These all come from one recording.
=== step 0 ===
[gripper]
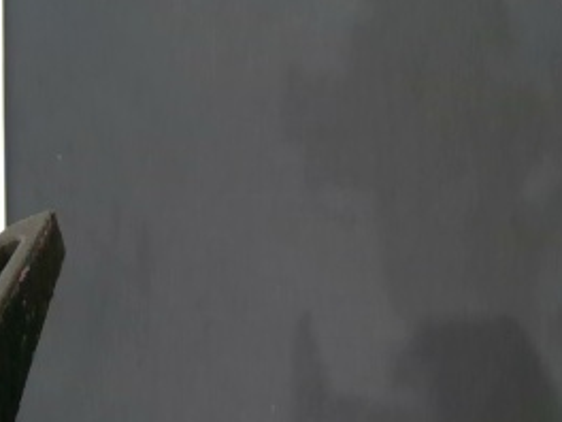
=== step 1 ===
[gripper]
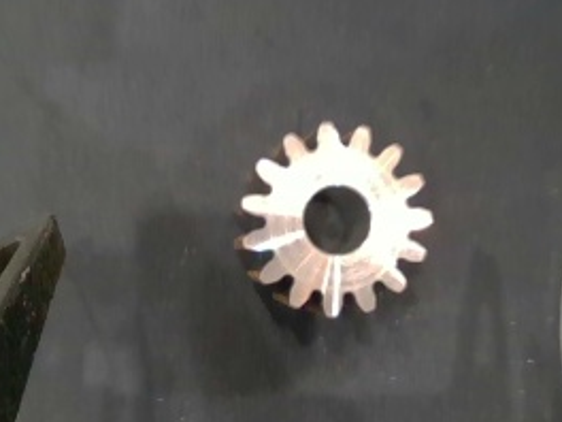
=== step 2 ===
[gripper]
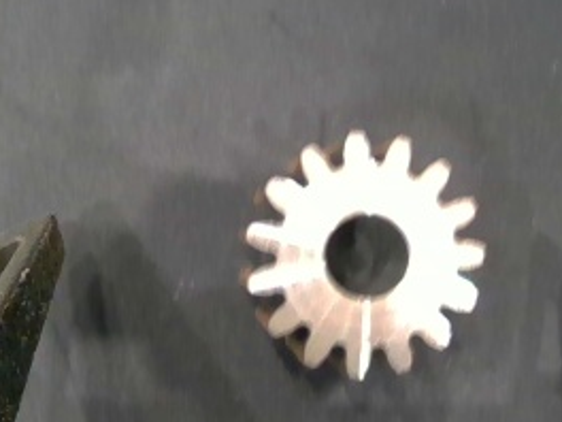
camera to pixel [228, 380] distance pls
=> around 5.6 in
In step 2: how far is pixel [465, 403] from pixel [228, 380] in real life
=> around 2.0 in
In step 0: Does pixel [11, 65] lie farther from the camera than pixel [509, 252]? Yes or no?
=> yes
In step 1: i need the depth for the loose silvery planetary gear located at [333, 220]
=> around 7.0 in
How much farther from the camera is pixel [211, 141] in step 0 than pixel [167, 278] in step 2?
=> 9.4 in
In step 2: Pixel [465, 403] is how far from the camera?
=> around 5.8 in
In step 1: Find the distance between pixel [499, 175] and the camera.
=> around 7.3 in
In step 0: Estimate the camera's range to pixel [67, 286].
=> around 15.5 in
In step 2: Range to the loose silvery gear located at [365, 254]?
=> around 5.7 in
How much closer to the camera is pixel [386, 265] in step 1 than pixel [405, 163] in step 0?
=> 7.6 in
